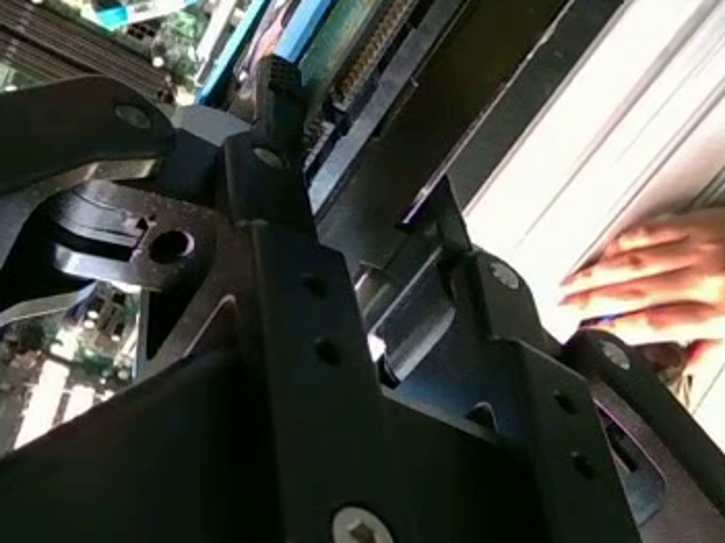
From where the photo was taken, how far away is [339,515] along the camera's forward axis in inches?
2.69

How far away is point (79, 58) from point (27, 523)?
37.4 cm

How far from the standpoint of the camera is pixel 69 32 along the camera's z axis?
1.263 ft

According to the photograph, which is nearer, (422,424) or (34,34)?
(422,424)

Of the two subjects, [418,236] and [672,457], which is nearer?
[672,457]

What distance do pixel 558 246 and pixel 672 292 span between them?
70mm

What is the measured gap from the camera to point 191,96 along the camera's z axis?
0.399 m

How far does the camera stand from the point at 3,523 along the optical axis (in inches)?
2.36

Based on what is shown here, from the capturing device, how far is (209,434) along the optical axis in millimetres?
77

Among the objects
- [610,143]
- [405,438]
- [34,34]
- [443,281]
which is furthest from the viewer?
[610,143]

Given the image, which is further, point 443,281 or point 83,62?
point 83,62

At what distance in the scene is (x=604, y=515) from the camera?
85 mm

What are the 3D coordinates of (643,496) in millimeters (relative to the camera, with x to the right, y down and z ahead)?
(36, 28, 110)

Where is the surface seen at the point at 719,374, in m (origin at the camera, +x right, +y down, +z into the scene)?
(0.225, 0.064, 0.543)

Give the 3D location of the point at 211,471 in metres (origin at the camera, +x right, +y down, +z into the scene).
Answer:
(-0.014, 0.018, 0.074)

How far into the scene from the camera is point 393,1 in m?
0.133

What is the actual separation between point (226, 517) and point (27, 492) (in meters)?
0.017

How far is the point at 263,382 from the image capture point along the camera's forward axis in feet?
0.255

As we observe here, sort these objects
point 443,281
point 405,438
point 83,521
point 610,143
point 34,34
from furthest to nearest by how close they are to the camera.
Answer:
point 610,143 > point 34,34 > point 443,281 > point 405,438 > point 83,521

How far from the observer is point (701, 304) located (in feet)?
1.555

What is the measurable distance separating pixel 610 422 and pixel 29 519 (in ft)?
0.263

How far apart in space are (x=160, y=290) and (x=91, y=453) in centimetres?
5.2

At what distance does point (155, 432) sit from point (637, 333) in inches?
17.56
